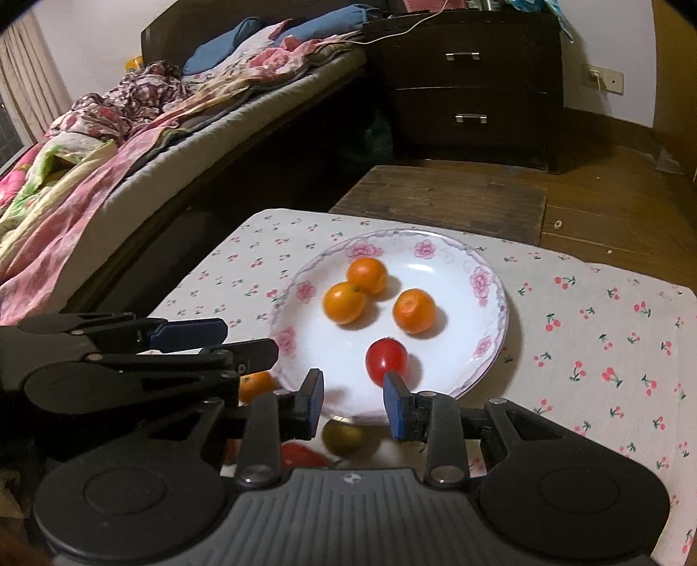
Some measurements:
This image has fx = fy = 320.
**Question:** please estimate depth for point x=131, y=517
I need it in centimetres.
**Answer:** Point x=131, y=517 sits about 3.6 centimetres away.

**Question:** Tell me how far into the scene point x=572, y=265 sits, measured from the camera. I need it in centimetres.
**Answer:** Around 24.6 centimetres.

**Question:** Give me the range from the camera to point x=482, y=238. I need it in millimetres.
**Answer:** 303 millimetres from the camera.

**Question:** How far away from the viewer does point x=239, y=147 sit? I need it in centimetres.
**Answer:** It's about 49.9 centimetres away.

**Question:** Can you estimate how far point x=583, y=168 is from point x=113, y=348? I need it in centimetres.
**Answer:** Best guess: 118.7 centimetres.

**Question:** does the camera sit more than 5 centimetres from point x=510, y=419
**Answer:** yes

